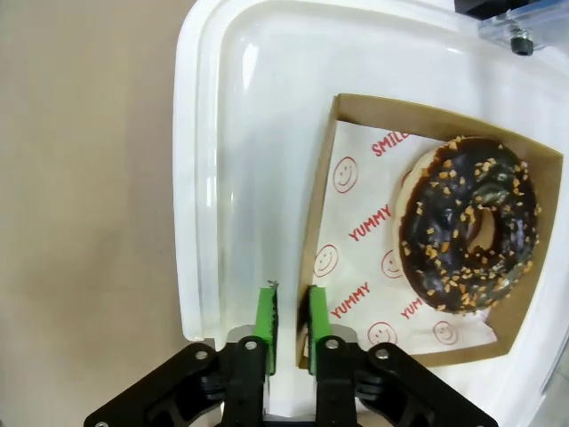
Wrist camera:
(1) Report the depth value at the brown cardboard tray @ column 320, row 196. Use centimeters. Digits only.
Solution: 15.5
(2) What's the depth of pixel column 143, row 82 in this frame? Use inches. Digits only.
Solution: 5.7
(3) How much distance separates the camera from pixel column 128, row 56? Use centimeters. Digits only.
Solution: 14.1
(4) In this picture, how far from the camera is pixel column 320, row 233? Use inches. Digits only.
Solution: 6.4
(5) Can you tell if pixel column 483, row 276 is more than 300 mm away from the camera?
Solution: No
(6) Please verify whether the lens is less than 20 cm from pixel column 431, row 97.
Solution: Yes
